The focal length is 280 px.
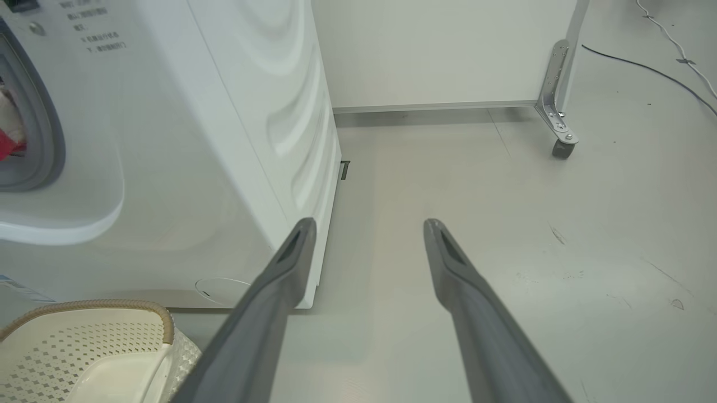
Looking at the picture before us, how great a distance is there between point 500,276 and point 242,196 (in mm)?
446

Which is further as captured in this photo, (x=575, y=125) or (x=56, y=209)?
(x=575, y=125)

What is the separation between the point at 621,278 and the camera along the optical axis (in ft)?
1.477

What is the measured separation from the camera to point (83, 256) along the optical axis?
358 millimetres

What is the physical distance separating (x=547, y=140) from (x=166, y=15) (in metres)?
0.870

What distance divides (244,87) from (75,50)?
0.125 m

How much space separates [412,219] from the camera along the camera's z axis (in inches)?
24.00

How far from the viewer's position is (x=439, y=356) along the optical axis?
16.17 inches

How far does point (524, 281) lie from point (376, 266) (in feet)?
0.871

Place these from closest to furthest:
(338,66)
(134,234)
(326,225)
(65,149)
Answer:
(65,149) < (134,234) < (326,225) < (338,66)

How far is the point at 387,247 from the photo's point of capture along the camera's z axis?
0.566 meters

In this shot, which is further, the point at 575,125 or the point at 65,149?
the point at 575,125

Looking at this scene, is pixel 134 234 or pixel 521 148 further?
pixel 521 148

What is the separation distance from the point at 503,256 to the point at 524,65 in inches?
20.61

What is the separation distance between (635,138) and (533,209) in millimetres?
438

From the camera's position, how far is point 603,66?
103.2 centimetres

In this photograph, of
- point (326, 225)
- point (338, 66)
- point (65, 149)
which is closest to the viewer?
point (65, 149)

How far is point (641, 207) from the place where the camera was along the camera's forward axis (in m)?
0.545

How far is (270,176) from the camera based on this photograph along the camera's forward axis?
321 millimetres

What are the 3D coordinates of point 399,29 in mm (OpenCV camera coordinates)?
(98, -474, 660)

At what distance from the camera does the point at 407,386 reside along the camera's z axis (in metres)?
0.388

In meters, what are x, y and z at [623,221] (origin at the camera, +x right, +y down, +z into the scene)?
(0.530, -0.001, 0.528)

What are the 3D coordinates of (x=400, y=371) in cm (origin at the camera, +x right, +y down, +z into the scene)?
(6.1, 22.2, 40.4)
